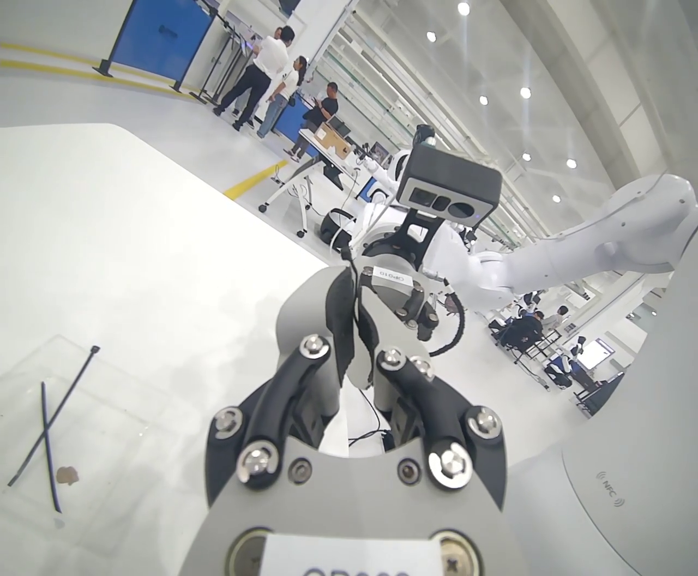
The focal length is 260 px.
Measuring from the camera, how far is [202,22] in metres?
2.896

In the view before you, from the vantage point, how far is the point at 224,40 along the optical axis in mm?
3561

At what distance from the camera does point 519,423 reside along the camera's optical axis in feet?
9.067

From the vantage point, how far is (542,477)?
32.9 centimetres

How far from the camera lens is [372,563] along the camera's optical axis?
0.045 m

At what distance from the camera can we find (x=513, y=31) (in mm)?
3759

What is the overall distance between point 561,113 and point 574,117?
234 mm

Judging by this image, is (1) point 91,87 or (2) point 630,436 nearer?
(2) point 630,436

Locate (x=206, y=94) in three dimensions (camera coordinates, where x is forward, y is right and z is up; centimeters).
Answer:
(391.3, -233.7, 304.1)

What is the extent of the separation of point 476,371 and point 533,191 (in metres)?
4.388

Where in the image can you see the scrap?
(66, 475)

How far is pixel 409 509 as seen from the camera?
2.08 inches

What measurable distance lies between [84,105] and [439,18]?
16.758 feet

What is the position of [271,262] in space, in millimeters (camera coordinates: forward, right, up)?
(532, -169, 53)

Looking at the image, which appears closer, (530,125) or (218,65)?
(218,65)

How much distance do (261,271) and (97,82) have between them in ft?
10.135

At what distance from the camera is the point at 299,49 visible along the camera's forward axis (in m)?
3.708

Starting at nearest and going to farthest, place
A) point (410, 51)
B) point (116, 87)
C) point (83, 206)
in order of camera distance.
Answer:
1. point (83, 206)
2. point (116, 87)
3. point (410, 51)
